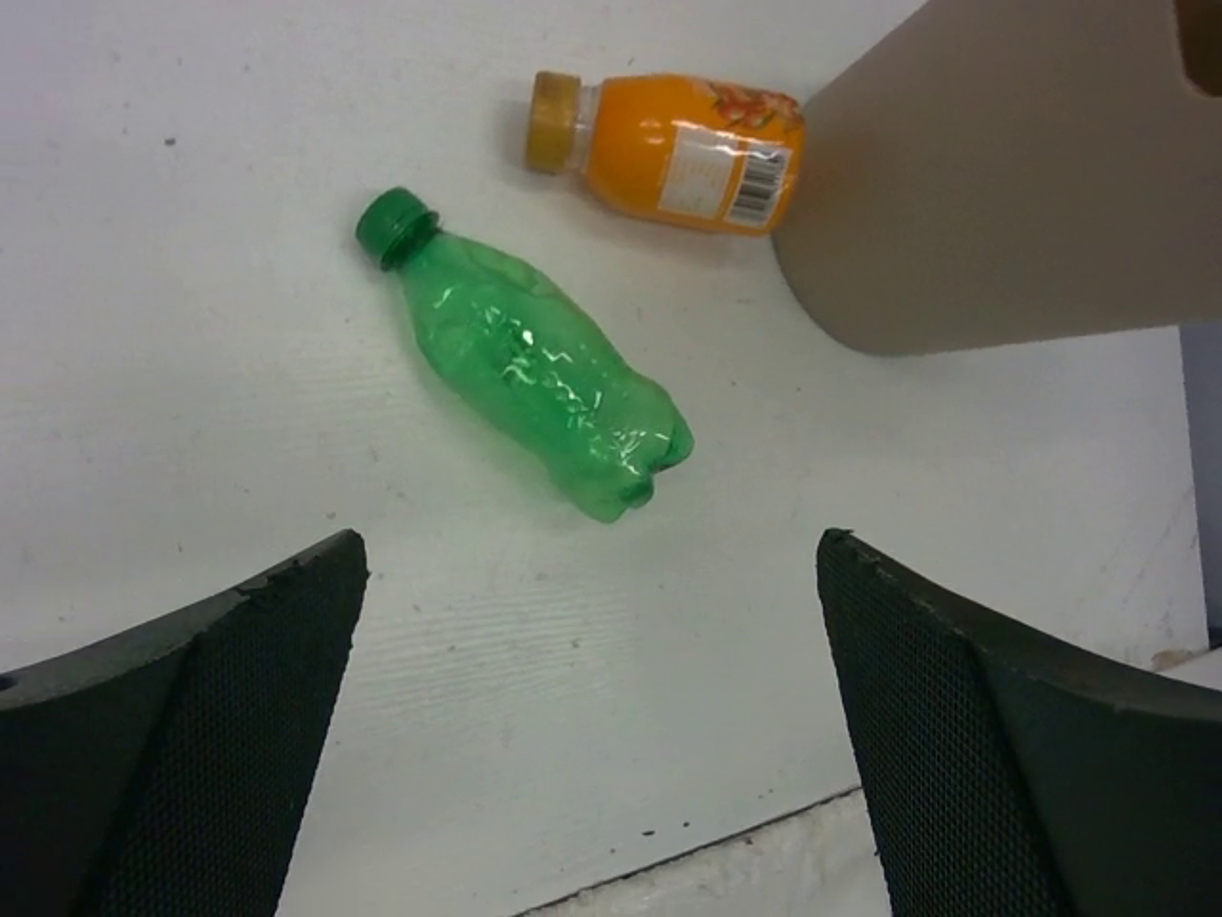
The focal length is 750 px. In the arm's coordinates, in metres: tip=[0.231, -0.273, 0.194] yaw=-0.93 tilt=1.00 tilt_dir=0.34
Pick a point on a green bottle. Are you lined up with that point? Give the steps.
Green bottle: pixel (526, 365)
Where the gripper would land, going straight down: (411, 556)
Offset right in the image ≈ 0.035 m
Offset up in the image ≈ 0.076 m
Image right, in the arm's axes = (cos(yaw), sin(yaw)) = (cos(-0.93), sin(-0.93)) = (0.598, -0.802)
Image up, in the arm's axes = (-sin(yaw), cos(yaw)) = (0.802, 0.598)
Move = offset right * image right + offset up * image up = 0.035 * (0.598, -0.802) + 0.076 * (0.802, 0.598) = (0.082, 0.017) m
New position = tip + move = (0.231, -0.273) + (0.082, 0.017) = (0.313, -0.256) m
Length of the move = sqrt(0.082^2 + 0.017^2) = 0.084 m
Lined up (within 0.02 m)? 0.084 >= 0.02, so no
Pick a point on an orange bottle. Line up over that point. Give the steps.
Orange bottle: pixel (669, 151)
Where the gripper would land, going straight down: (411, 556)
Offset right in the image ≈ 0.089 m
Offset up in the image ≈ 0.169 m
Image right, in the arm's axes = (cos(yaw), sin(yaw)) = (cos(-0.93), sin(-0.93)) = (0.598, -0.802)
Image up, in the arm's axes = (-sin(yaw), cos(yaw)) = (0.802, 0.598)
Move = offset right * image right + offset up * image up = 0.089 * (0.598, -0.802) + 0.169 * (0.802, 0.598) = (0.189, 0.030) m
New position = tip + move = (0.231, -0.273) + (0.189, 0.030) = (0.420, -0.243) m
Length of the move = sqrt(0.189^2 + 0.030^2) = 0.191 m
Lined up before moving (within 0.02 m)? 0.191 >= 0.02, so no
